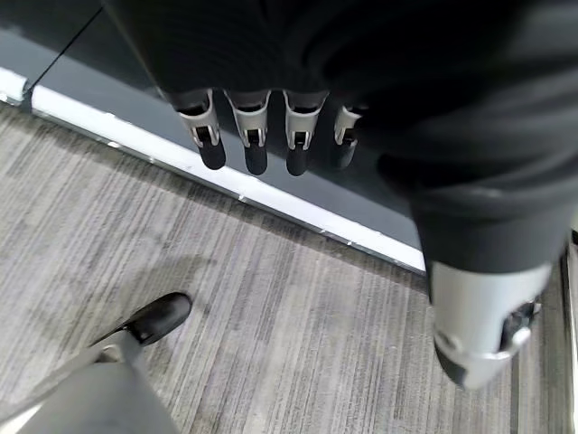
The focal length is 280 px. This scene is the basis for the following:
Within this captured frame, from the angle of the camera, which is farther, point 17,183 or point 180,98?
point 17,183

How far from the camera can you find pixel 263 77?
0.074 metres

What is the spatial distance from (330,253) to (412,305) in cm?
26.3

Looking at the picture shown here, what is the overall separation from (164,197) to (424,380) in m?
0.745

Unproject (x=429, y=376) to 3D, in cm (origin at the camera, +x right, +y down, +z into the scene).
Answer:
(33.6, 35.9, 70.2)

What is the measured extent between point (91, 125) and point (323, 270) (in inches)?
20.78

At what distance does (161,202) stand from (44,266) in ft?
0.741

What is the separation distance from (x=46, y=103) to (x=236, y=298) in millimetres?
459

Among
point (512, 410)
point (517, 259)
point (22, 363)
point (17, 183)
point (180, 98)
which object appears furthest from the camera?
point (512, 410)

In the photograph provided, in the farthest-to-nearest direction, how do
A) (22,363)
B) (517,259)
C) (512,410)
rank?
(512,410)
(22,363)
(517,259)

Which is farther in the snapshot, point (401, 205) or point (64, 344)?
point (401, 205)

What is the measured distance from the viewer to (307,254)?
675 mm

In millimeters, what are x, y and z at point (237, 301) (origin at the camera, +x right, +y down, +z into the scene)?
(-120, 146, 595)

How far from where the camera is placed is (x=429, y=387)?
0.694m

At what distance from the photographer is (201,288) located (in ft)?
1.895

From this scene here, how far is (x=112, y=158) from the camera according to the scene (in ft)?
1.917

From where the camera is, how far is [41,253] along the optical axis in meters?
0.507

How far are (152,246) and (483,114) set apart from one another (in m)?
0.615

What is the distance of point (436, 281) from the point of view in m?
0.065

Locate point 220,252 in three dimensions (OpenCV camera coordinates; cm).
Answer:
(-16.0, 4.3, 60.8)

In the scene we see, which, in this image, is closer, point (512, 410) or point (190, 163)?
point (190, 163)

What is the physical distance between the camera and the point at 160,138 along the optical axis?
1.556 feet

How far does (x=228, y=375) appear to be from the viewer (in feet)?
1.820
